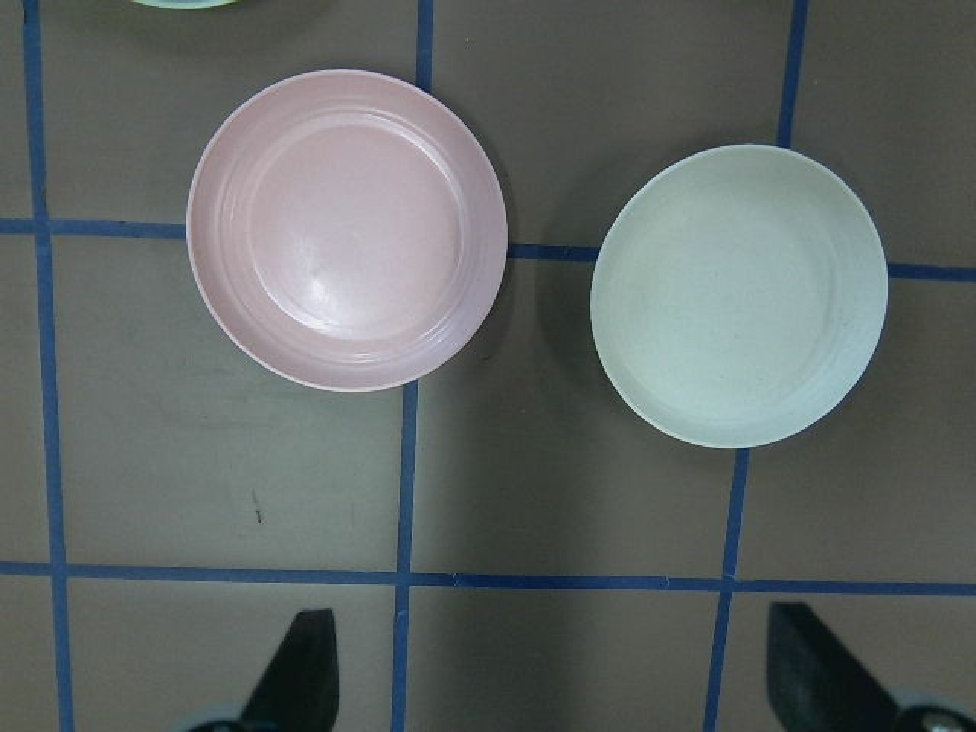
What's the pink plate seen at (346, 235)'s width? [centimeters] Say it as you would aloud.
Twenty centimetres
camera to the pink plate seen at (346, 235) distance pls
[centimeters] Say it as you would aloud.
Forty-seven centimetres
